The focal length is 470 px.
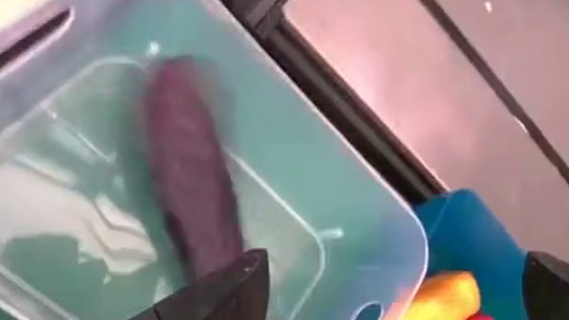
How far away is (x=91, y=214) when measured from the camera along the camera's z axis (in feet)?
0.829

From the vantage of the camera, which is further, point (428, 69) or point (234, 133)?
point (428, 69)

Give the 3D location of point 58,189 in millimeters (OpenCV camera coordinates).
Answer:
(-113, 15, 248)

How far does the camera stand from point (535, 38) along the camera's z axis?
2.094 metres

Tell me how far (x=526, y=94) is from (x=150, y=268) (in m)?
2.077

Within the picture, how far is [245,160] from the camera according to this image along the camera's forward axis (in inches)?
11.75

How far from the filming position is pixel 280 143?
0.298m

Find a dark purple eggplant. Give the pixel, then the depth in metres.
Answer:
(193,182), 0.261 metres

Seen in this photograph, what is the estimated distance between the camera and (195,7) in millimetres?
280

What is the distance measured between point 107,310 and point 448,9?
74.06 inches

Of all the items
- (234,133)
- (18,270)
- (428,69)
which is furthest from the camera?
(428,69)

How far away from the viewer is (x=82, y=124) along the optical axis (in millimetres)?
259

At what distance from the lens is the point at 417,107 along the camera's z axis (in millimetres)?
1637

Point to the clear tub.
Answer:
[48,114]

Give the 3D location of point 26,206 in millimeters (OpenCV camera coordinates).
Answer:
(-124, 23, 240)

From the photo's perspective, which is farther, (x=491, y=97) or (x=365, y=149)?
(x=491, y=97)

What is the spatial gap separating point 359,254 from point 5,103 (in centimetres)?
20.7

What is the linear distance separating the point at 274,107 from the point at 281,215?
0.226ft

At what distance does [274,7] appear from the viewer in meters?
0.303
